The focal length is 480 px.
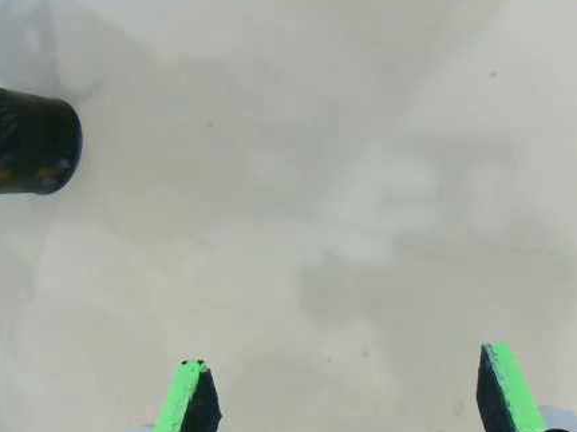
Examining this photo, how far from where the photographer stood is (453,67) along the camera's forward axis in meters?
0.304

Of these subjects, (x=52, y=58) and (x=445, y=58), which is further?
(x=52, y=58)

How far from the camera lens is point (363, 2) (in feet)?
1.035

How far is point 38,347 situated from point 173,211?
0.188 meters

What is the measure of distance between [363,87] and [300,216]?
9.7 centimetres

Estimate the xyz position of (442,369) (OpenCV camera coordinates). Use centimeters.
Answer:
(10.5, 10.6, 31.2)

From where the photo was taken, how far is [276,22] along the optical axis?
0.330 meters

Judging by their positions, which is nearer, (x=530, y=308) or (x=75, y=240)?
(x=530, y=308)

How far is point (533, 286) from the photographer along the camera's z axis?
29.6cm

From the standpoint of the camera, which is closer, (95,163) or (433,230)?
(433,230)

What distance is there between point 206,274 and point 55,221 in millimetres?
145

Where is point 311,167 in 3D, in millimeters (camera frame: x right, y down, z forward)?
(15, -33, 327)

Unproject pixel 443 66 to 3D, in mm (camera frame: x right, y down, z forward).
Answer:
(102, -102, 305)

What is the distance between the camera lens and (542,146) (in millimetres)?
292

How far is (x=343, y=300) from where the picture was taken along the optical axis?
32.6cm

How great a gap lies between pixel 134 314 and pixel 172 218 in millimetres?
83

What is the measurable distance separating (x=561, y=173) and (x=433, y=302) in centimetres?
12.6

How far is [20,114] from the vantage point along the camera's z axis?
0.300 metres

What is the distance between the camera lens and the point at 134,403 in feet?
1.203

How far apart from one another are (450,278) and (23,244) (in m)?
0.351

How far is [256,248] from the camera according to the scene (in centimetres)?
33.8
